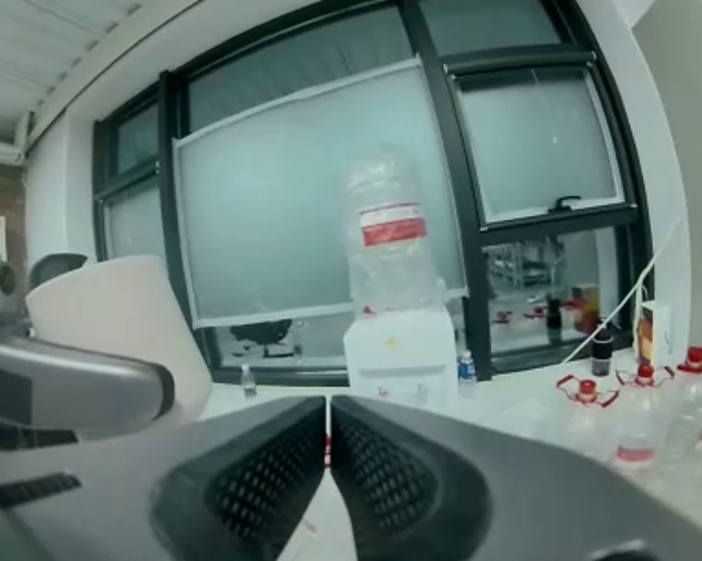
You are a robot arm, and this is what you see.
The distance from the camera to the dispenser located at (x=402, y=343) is 0.72m.
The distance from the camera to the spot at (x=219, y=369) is 1.69m.
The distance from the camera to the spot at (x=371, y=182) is 0.71m.
